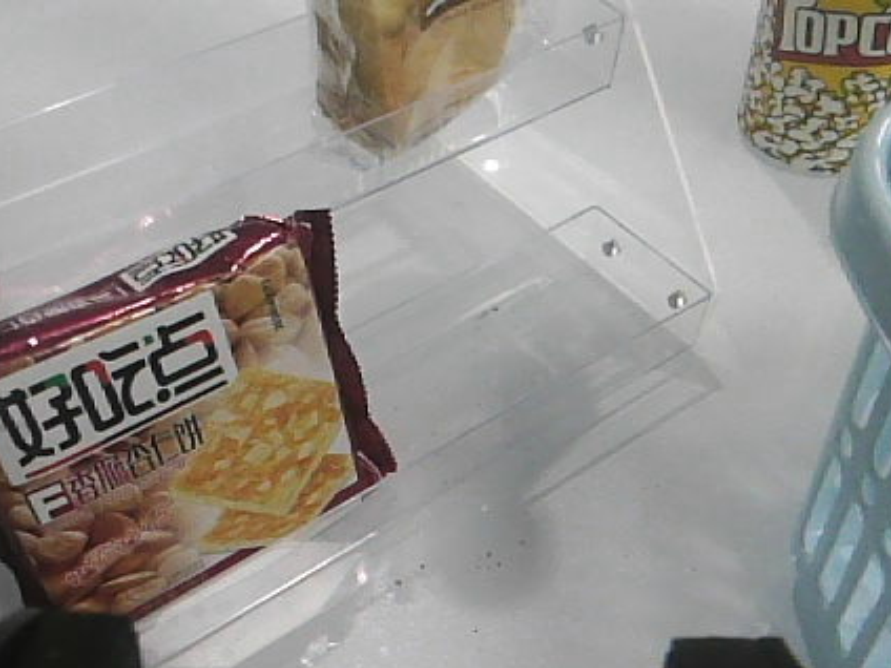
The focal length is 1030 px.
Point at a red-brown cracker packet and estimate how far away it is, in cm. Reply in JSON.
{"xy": [154, 425], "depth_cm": 33.4}
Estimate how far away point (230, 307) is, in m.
0.332
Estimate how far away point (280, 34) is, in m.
0.650
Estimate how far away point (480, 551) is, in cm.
41.6
